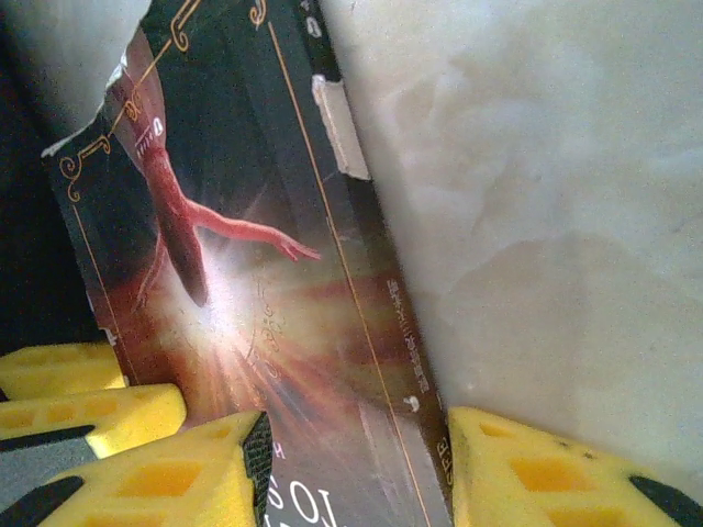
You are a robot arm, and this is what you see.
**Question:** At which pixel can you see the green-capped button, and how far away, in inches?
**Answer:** no green-capped button in view

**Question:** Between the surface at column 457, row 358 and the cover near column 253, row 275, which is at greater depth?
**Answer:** cover near column 253, row 275

